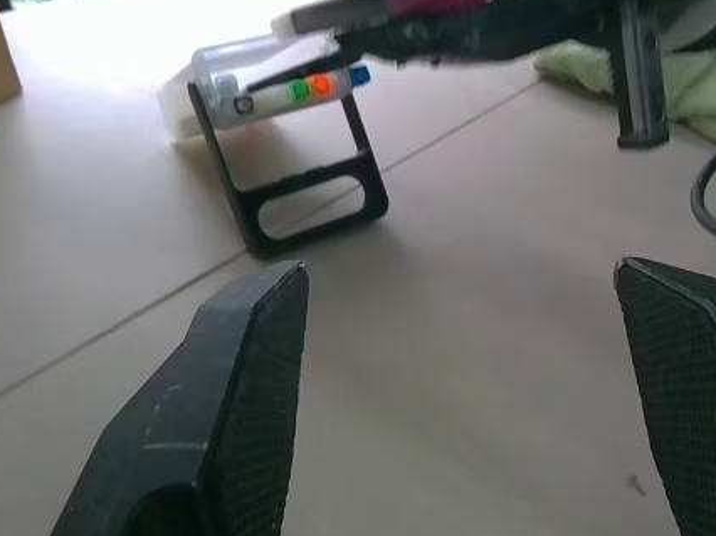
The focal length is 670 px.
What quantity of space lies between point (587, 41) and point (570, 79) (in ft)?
0.98

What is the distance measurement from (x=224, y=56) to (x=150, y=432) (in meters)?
0.30

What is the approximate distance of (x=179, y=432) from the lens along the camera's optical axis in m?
0.07

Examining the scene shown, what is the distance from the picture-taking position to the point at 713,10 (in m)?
0.17

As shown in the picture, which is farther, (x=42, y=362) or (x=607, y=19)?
(x=42, y=362)

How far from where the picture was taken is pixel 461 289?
11.80 inches

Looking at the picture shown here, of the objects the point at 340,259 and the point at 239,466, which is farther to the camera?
the point at 340,259

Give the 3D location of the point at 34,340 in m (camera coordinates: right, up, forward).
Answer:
(-0.132, -0.029, 0.281)

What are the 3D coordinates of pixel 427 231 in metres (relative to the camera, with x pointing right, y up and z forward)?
(0.036, 0.019, 0.335)

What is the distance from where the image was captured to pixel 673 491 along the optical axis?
8.0 centimetres

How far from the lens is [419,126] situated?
1.372 feet

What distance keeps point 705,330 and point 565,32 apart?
0.14 meters

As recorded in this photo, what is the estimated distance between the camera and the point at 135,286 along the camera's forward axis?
0.31 meters

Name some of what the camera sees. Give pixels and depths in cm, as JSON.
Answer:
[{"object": "pen holder", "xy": [291, 148], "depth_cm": 39.4}]

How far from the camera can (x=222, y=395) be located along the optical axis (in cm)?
6.8

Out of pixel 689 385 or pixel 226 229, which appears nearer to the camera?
pixel 689 385

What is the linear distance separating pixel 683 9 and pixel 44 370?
10.15 inches

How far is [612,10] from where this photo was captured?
177mm
